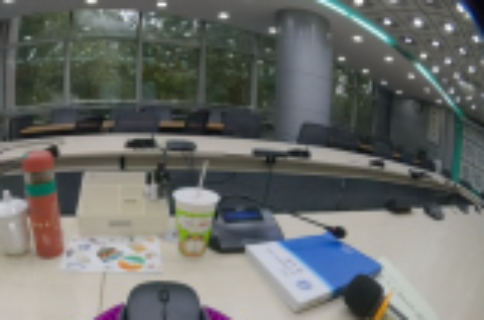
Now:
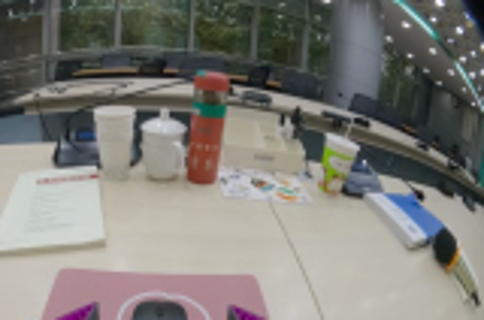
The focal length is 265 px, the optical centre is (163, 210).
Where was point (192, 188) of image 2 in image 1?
[36, 263]
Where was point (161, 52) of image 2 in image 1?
[111, 104]
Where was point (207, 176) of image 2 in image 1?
[50, 250]
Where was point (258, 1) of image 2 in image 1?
[204, 41]
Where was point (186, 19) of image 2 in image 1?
[133, 68]
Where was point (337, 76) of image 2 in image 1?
[284, 109]
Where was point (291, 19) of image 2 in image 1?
[244, 56]
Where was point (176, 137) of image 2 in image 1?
[13, 217]
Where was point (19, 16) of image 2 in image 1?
out of view
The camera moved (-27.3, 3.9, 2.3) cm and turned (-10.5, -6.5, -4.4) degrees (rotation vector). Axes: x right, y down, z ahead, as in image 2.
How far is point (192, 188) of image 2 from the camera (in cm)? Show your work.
In image 1: (36, 263)
Lens distortion: too large to triangulate
Estimated depth: about 52.6 cm
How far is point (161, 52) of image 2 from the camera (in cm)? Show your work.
In image 1: (111, 104)
Lens distortion: too large to triangulate
Estimated depth: about 438.7 cm
